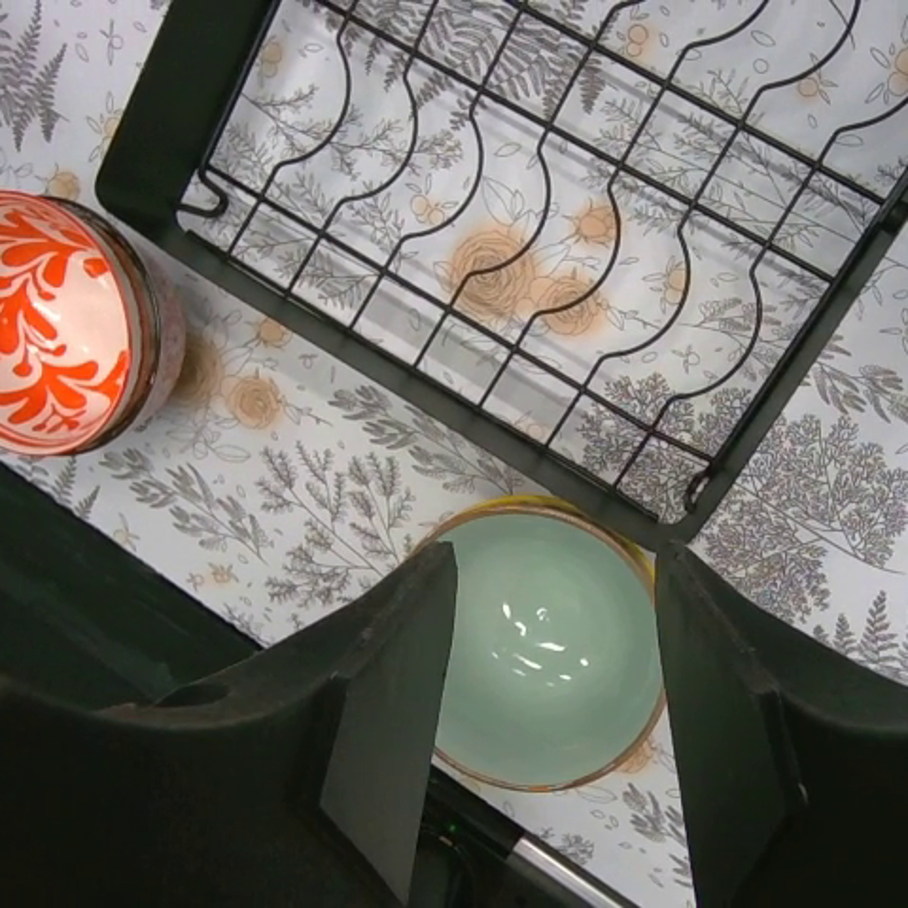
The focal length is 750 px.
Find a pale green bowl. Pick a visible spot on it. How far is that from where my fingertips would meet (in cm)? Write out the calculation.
Where the fingertips would meet: at (553, 558), depth ≈ 14.9 cm
Pale green bowl: at (553, 691), depth ≈ 32.8 cm
Forward = object depth − fingertip depth = 32.8 − 14.9 = 17.9 cm
Right of the fingertips ≈ -0.2 cm
Down from the fingertips ≈ 8.2 cm
Straight-line distance = √(forward² + right² + down²) = √(17.9² + (-0.2)² + 8.2²) = 19.7 cm
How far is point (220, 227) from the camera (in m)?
0.374
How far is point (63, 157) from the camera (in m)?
0.386
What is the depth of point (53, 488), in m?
0.414
